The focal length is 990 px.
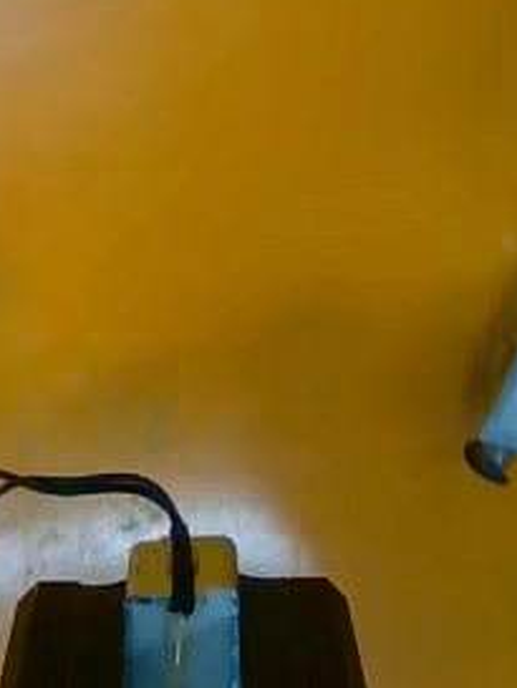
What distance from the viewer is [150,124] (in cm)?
11.5

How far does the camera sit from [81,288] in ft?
0.410

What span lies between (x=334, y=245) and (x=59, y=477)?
4.9 cm

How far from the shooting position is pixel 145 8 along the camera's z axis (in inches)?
4.27

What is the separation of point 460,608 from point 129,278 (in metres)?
0.067

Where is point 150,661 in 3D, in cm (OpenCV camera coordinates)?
(-1.1, 3.1, 10.4)

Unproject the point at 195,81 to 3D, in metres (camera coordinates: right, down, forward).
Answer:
(-0.007, -0.030, 0.113)

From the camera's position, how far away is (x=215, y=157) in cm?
11.7

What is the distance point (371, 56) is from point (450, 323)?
1.41 inches

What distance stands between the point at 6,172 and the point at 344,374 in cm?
5.0

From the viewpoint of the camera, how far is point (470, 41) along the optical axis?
11.1 cm

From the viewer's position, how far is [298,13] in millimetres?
109

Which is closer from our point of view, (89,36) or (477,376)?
(89,36)

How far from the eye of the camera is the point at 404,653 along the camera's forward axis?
0.153 meters

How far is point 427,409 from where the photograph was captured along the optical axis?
134mm

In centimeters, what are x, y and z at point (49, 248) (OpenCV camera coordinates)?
(-2.6, -1.2, 12.2)

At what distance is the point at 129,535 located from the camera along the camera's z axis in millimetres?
142

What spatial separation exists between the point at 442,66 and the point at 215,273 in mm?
37
